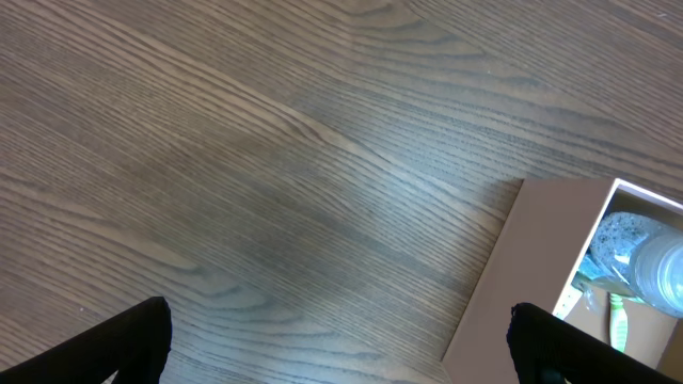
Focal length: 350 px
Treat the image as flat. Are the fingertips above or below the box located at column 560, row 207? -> Below.
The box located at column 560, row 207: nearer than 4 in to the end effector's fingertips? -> No.
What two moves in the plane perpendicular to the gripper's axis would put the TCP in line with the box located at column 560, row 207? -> Right: 6.1 in and down: 1.8 in.
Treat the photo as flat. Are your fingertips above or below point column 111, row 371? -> Above.
